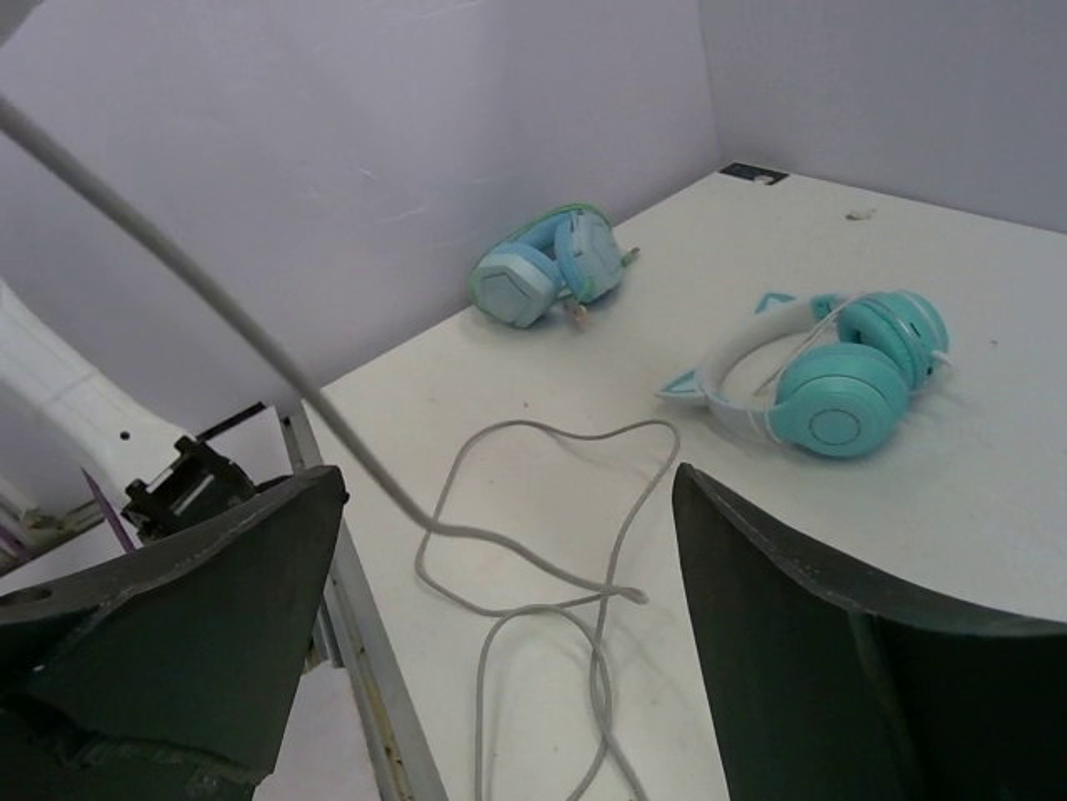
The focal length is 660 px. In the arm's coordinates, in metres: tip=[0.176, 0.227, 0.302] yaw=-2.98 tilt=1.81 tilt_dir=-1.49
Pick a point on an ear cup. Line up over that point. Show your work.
Ear cup: pixel (842, 392)
Spot straight below the gripper: below the picture
Error right in the picture ~ 0.160 m
Error up in the picture ~ 0.253 m
Picture right, in the arm's axes = (cos(yaw), sin(yaw)) = (cos(-2.98), sin(-2.98)) = (-0.987, -0.161)
Picture up, in the arm's axes = (-sin(yaw), cos(yaw)) = (0.161, -0.987)
Move = error right * picture right + error up * picture up = 0.160 * (-0.987, -0.161) + 0.253 * (0.161, -0.987) = (-0.117, -0.275) m
Goal = tip + move = (0.176, 0.227) + (-0.117, -0.275) = (0.059, -0.048) m
Distance to move = sqrt((-0.117)**2 + (-0.275)**2) = 0.299 m
Lined up before moving (within 0.02 m)? 0.299 >= 0.02, so no
